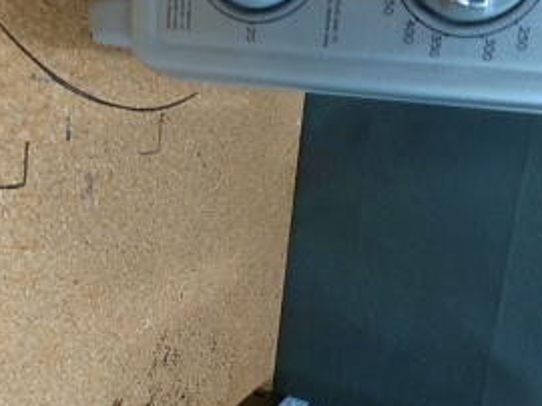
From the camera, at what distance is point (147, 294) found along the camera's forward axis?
14.64 inches

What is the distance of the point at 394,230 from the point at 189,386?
219 millimetres

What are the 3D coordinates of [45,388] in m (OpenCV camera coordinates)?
(-0.109, 0.090, 0.303)

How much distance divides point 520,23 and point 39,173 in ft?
0.674

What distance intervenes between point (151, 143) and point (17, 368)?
136 millimetres

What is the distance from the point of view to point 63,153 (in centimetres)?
28.8

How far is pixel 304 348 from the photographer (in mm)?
592

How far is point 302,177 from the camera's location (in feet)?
1.869

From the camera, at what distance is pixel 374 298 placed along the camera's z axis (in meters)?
0.554

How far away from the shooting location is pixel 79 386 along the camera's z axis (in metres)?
0.327

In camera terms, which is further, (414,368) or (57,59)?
(414,368)

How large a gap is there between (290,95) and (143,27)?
33.4 cm

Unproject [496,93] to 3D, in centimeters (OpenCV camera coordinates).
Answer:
(6.4, -3.1, 17.3)

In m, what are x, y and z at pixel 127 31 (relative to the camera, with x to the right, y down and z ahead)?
(-0.050, -0.060, 0.218)

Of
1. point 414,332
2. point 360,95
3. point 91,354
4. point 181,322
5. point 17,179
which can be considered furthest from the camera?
point 414,332

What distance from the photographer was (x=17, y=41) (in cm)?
25.2

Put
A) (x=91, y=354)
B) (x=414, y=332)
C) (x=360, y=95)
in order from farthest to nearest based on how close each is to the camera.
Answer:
(x=414, y=332)
(x=91, y=354)
(x=360, y=95)

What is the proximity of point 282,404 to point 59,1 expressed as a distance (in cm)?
39.9

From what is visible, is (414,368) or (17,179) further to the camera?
(414,368)

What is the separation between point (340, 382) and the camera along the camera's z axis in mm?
580

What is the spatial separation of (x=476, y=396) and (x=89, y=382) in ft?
1.121

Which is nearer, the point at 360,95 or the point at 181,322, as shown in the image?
the point at 360,95

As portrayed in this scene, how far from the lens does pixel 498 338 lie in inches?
20.10
